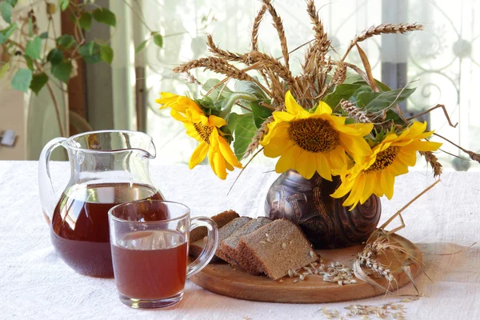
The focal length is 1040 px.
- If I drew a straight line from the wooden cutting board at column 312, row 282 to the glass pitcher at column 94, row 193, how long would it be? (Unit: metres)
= 0.314
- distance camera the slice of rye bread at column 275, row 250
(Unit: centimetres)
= 137.2
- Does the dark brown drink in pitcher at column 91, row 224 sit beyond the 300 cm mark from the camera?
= no
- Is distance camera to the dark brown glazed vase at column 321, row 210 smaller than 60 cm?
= no
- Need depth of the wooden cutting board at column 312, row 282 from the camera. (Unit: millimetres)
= 1334
